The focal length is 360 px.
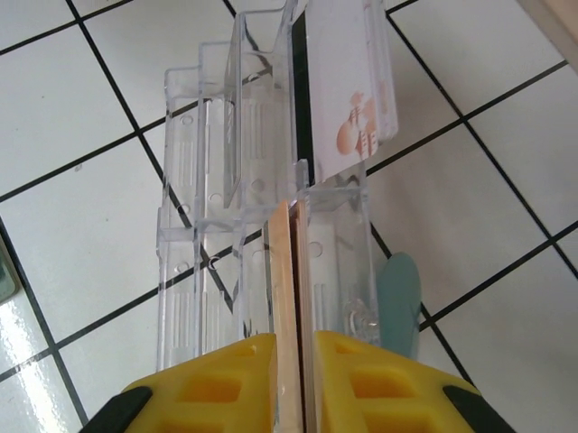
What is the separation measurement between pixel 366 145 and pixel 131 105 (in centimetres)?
18.5

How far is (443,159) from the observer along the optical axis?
241 millimetres

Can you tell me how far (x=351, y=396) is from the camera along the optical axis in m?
0.06

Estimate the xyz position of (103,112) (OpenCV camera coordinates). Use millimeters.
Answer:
(-124, -72, 237)

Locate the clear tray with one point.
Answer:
(194, 153)

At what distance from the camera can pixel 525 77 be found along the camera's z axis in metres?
0.26

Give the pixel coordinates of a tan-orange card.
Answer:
(284, 262)

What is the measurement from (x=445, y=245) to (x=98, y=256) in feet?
0.71

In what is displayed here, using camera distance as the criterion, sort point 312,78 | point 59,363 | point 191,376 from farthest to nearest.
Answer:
1. point 59,363
2. point 312,78
3. point 191,376

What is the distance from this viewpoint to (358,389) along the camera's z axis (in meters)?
0.07

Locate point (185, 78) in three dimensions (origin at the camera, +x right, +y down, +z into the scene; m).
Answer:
(-0.071, -0.098, 0.245)

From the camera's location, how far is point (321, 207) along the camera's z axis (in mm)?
145

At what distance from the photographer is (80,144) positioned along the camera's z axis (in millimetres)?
231

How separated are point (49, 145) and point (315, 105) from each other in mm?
187

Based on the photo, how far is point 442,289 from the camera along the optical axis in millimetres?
221

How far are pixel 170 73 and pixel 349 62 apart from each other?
16.0 centimetres

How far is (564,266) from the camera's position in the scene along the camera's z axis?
0.23m

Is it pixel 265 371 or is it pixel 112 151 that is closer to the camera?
pixel 265 371

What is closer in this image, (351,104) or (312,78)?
(351,104)
